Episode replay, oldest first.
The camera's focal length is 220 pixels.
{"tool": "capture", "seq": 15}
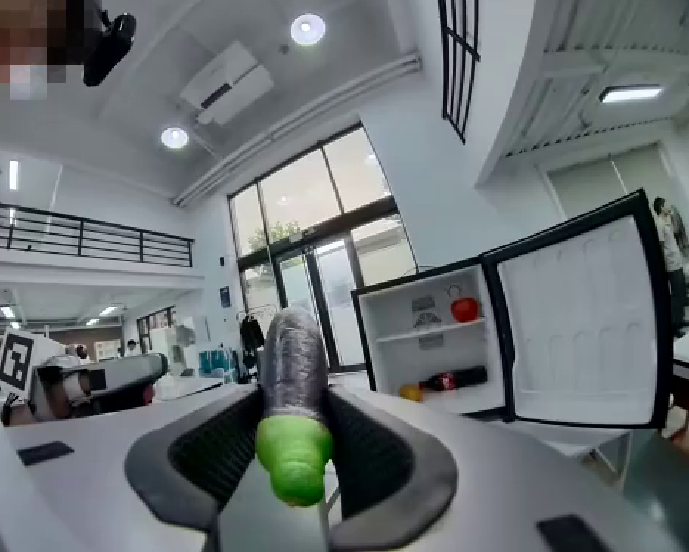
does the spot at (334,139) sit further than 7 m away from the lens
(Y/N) N
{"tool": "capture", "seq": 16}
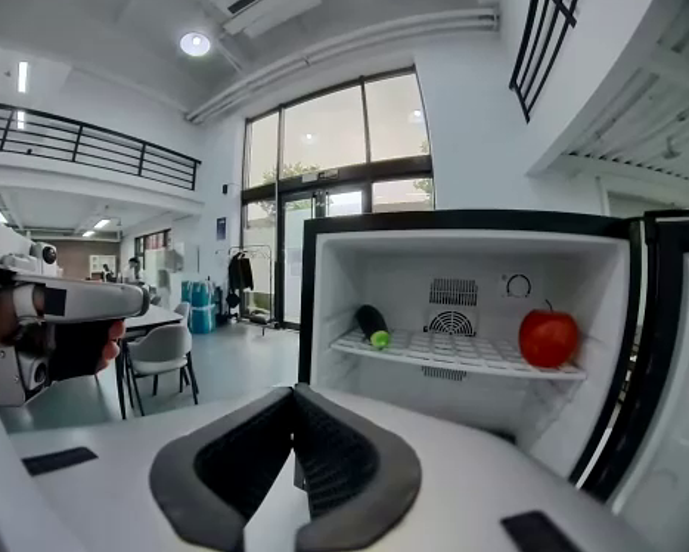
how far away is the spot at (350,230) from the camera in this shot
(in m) About 0.27 m from the camera.
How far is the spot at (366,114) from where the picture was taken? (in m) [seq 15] Approximately 3.58 m.
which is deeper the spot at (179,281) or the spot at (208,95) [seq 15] My answer is the spot at (179,281).
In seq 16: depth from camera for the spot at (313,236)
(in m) It's roughly 0.29 m from the lens.
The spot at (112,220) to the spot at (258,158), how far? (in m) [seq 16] That's roughly 3.99 m.
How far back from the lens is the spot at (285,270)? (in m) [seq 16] The camera is 3.84 m from the spot at (285,270).
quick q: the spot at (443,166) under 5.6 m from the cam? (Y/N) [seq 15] Y
